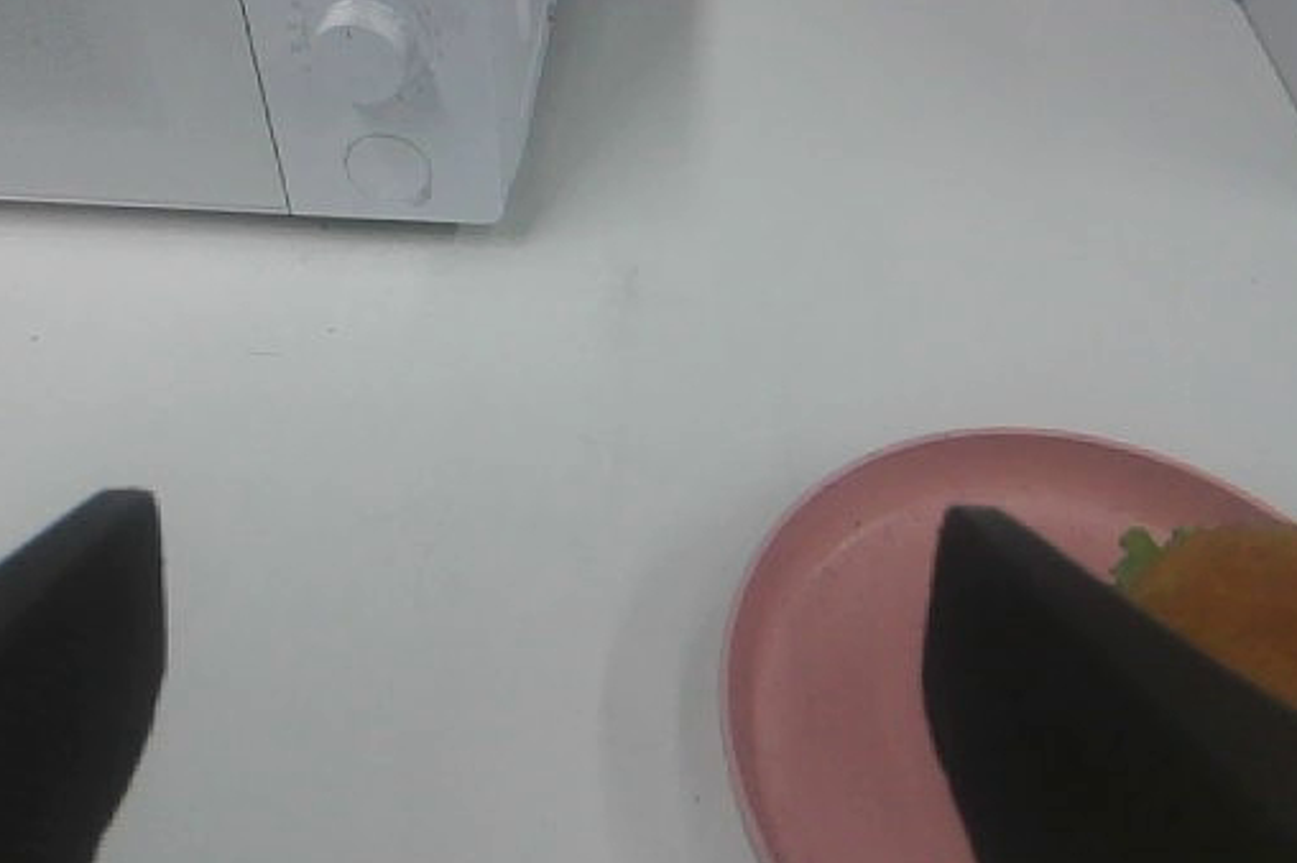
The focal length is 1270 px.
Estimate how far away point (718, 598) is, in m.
0.421
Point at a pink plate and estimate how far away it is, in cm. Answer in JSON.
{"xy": [838, 774], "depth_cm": 36.6}
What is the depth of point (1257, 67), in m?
0.591
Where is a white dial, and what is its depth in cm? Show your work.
Pixel: (366, 57)
Edges: (312, 52), (417, 52)
Span in the image = 417 - 312 = 105 px
True span ~ 3.8 cm
Distance from the camera = focal length * true span / span in the image = 1270 * 3.8 / 105 = 46.0 cm
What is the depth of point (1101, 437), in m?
0.452
